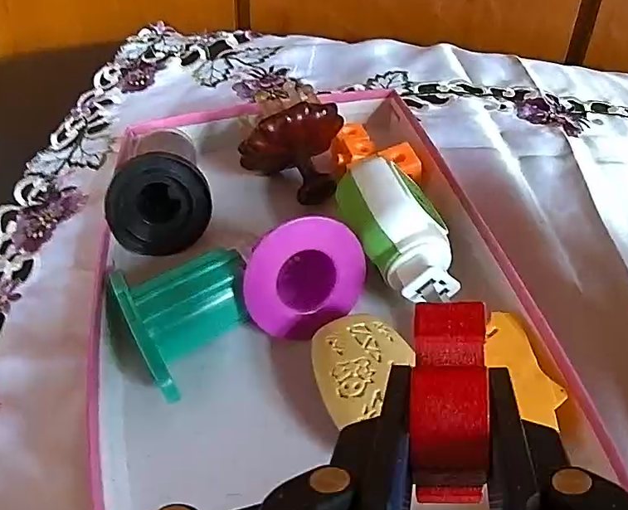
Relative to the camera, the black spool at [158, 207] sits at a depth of 270mm.
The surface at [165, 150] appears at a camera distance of 270mm.
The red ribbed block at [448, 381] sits 95mm from the camera.
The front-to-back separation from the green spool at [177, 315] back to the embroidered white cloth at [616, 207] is 88mm.
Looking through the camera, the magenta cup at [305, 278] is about 232mm away.
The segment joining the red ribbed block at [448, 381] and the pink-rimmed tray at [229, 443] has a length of 137mm.
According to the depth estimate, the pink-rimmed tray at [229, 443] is 204mm from the camera.
